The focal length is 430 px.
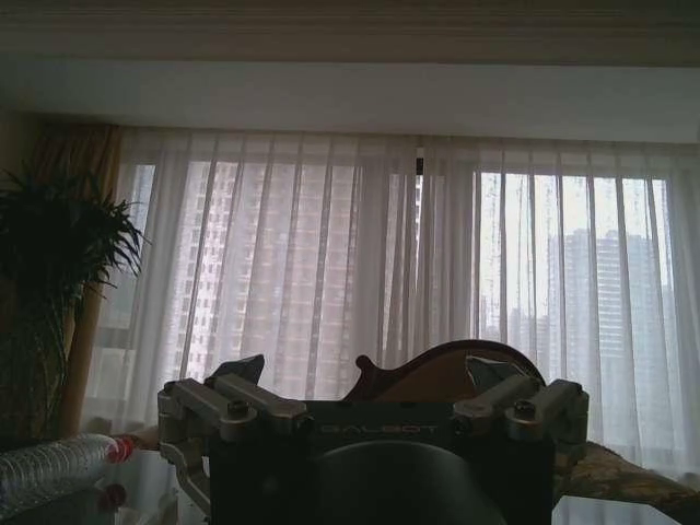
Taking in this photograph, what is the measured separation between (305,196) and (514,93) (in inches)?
51.49

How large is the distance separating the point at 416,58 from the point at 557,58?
1.924 feet

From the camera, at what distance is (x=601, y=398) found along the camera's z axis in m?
2.328

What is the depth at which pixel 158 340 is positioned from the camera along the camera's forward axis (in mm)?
2578

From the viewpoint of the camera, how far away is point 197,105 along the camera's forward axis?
2380 mm

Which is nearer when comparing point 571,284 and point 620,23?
point 620,23

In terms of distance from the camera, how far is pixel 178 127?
8.889 ft

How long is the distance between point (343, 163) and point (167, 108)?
3.534 ft

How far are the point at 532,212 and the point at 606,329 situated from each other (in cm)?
79.0

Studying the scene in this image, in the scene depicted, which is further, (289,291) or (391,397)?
(289,291)

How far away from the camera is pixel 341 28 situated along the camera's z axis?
187.9 centimetres

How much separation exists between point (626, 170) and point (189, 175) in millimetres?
2742

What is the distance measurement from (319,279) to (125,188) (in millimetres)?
1451

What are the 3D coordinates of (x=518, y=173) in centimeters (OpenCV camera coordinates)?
(108.0, -57.2, 265.8)

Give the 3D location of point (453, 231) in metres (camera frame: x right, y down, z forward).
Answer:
(0.658, -0.207, 2.615)

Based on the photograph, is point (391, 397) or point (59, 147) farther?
point (59, 147)

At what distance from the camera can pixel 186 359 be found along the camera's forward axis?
253.8 cm

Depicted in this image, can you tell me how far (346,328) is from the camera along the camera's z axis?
8.239 feet

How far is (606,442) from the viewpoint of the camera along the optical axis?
226.6 centimetres

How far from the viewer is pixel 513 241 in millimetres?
2569

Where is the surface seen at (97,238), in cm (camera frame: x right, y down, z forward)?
(-115.7, -12.2, 198.6)
